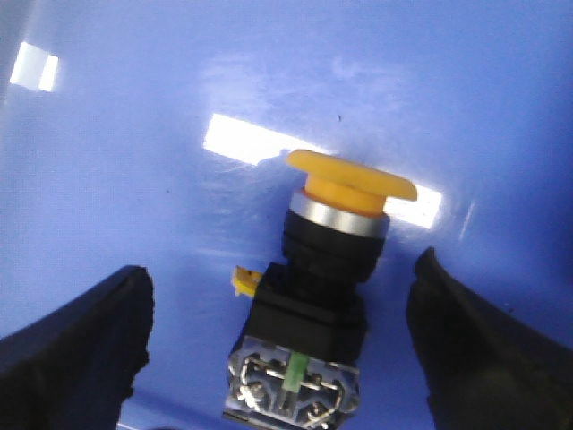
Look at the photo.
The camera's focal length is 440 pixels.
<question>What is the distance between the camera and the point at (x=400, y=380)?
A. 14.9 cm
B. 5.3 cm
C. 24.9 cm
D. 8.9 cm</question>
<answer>A.</answer>
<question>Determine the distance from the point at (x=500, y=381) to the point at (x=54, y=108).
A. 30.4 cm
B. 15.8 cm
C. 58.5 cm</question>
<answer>B.</answer>
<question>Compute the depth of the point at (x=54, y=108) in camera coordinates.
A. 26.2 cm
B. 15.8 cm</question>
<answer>B.</answer>
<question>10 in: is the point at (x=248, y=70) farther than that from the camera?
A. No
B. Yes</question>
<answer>A.</answer>
